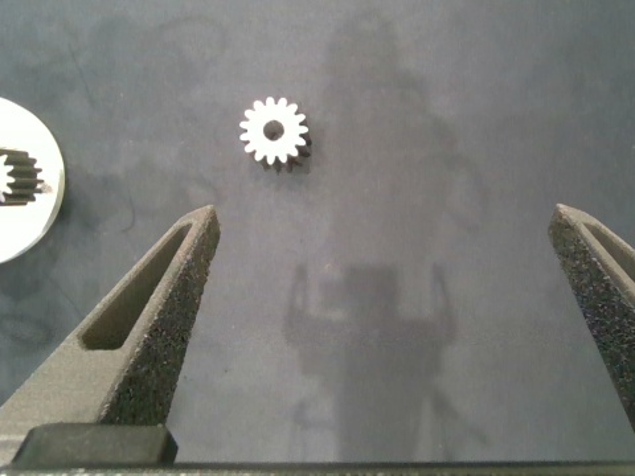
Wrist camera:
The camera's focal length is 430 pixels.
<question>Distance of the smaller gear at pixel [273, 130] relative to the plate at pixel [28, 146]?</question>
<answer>approximately 7.8 in</answer>
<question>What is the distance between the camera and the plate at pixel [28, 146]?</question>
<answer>approximately 14.0 in</answer>
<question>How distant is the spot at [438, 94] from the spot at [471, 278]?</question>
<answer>approximately 5.9 in</answer>
